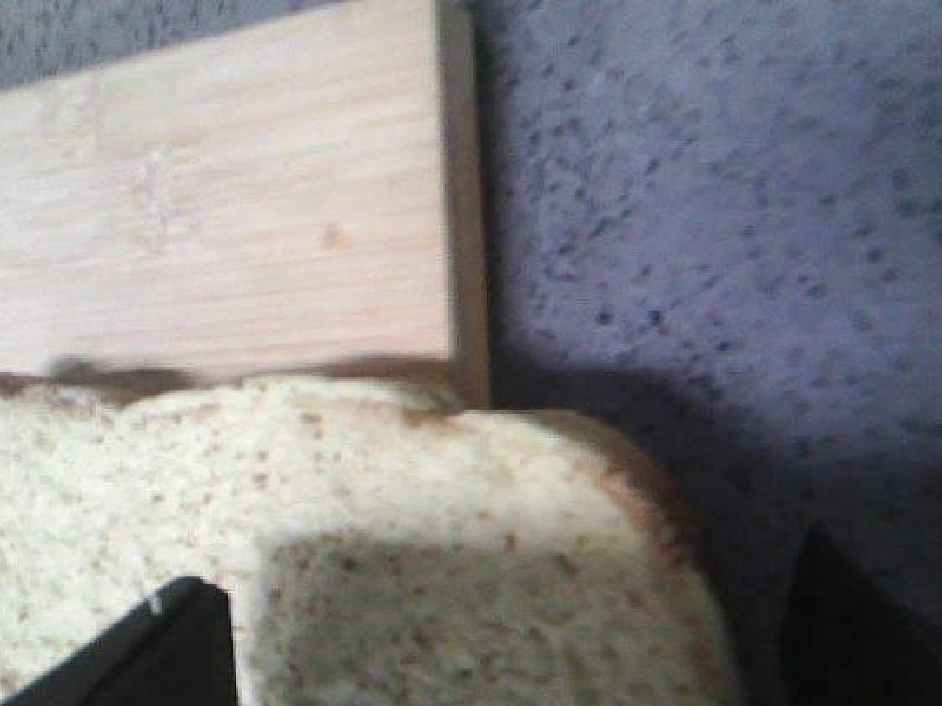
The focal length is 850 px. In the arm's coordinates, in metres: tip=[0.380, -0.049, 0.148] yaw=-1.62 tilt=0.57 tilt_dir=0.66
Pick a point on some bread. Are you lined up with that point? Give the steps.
Bread: pixel (482, 644)
Where the gripper would land: (528, 621)
Offset right in the image ≈ -0.008 m
Offset up in the image ≈ -0.003 m
Image right, in the arm's axes = (cos(yaw), sin(yaw)) = (cos(-1.62), sin(-1.62)) = (-0.049, -0.999)
Image up, in the arm's axes = (-sin(yaw), cos(yaw)) = (0.999, -0.049)
Move = offset right × image right + offset up × image up = -0.008 × (-0.049, -0.999) + (-0.003) × (0.999, -0.049) = (-0.003, 0.008) m
New position = tip + move = (0.380, -0.049) + (-0.003, 0.008) = (0.377, -0.041) m
Distance to move = √((-0.003)² + 0.008²) = 0.009 m
Lined up (within 0.02 m)? 0.009 < 0.02, so yes
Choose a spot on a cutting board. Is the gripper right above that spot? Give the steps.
Cutting board: pixel (245, 200)
Where the gripper would land: (528, 621)
Offset right in the image ≈ -0.063 m
Offset up in the image ≈ 0.074 m
Image right, in the arm's axes = (cos(yaw), sin(yaw)) = (cos(-1.62), sin(-1.62)) = (-0.049, -0.999)
Image up, in the arm's axes = (-sin(yaw), cos(yaw)) = (0.999, -0.049)
Move = offset right × image right + offset up × image up = -0.063 × (-0.049, -0.999) + 0.074 × (0.999, -0.049) = (0.077, 0.059) m
New position = tip + move = (0.380, -0.049) + (0.077, 0.059) = (0.457, 0.010) m
Distance to move = √(0.077² + 0.059²) = 0.097 m
Lined up (within 0.02 m)? 0.097 ≥ 0.02, so no
